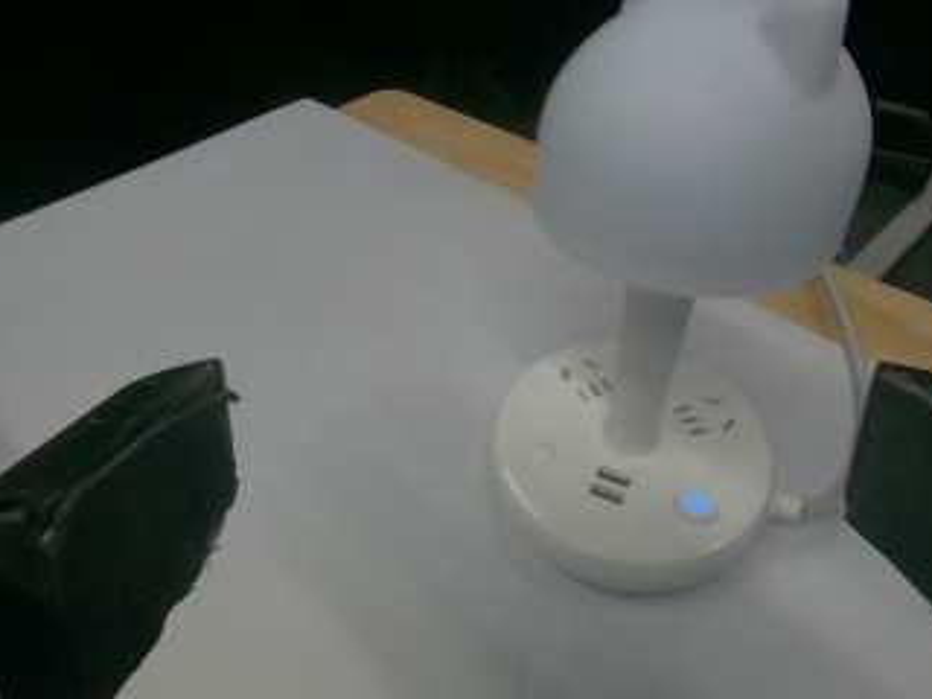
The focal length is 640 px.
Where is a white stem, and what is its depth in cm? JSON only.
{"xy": [653, 324], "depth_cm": 21.2}
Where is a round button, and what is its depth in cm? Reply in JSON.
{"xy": [694, 505], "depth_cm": 24.1}
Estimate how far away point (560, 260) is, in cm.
40.1
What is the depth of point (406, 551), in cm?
26.6
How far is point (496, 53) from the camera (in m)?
1.532
